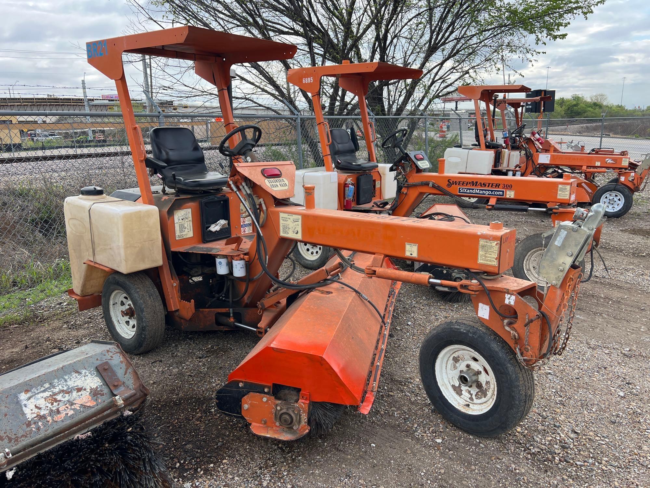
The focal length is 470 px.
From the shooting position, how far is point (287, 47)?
157 inches

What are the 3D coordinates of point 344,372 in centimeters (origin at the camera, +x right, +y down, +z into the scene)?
(11, 70, 259)

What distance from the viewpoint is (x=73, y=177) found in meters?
6.00

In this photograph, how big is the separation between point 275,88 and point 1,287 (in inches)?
260

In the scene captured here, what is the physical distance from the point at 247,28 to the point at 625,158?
816 centimetres

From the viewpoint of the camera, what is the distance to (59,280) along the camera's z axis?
5.67m

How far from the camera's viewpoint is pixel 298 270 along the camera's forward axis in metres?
6.30

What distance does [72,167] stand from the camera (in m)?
5.90

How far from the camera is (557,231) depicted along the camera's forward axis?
8.48 feet

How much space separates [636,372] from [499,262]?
210 cm

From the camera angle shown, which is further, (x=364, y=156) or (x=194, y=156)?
(x=364, y=156)

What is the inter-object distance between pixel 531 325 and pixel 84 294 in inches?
141

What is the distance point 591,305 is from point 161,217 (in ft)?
14.7

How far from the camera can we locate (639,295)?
5402mm

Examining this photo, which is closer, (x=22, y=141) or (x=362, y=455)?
(x=362, y=455)

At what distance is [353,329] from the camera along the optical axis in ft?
10.0

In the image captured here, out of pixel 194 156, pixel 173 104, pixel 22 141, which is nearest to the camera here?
pixel 194 156

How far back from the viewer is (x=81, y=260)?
3.99 m

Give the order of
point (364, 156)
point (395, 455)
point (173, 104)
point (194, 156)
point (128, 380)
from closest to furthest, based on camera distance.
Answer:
point (128, 380) < point (395, 455) < point (194, 156) < point (173, 104) < point (364, 156)

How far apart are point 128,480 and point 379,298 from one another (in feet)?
7.69

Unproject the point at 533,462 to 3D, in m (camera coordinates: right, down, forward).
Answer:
(1.16, 1.22, 2.64)

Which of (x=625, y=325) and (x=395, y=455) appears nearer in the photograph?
(x=395, y=455)

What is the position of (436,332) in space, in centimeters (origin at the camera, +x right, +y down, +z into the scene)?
(68, 54, 286)
